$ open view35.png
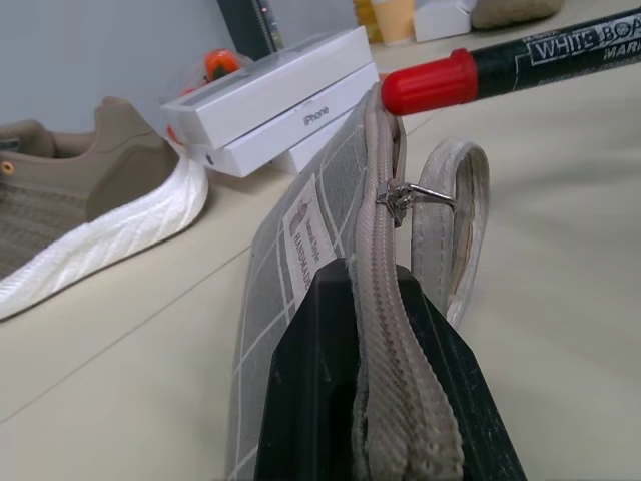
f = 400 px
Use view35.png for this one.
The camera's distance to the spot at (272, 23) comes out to 831 millimetres.
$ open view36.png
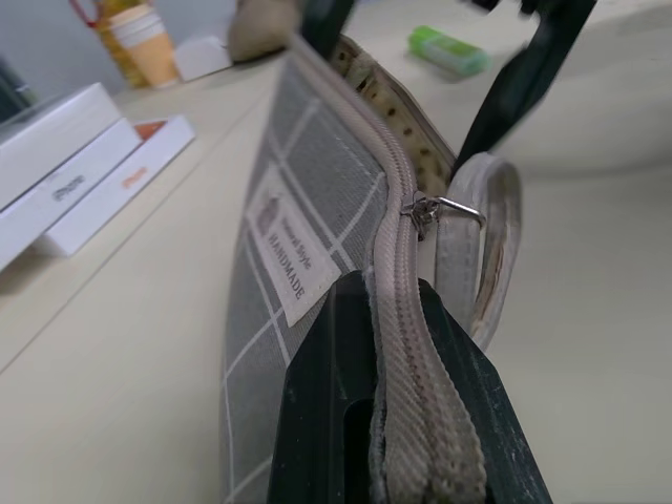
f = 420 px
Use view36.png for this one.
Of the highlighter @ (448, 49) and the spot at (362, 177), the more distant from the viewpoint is the highlighter @ (448, 49).
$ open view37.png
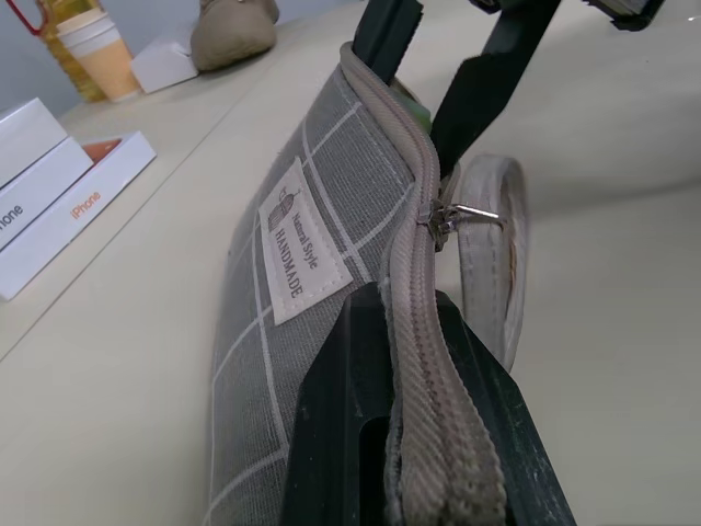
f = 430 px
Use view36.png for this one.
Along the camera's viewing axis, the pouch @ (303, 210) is 132 millimetres out.
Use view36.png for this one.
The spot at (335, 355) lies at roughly 67 millimetres from the camera.
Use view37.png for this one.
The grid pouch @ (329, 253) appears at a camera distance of 117 millimetres.
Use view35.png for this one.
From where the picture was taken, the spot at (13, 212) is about 276 millimetres away.
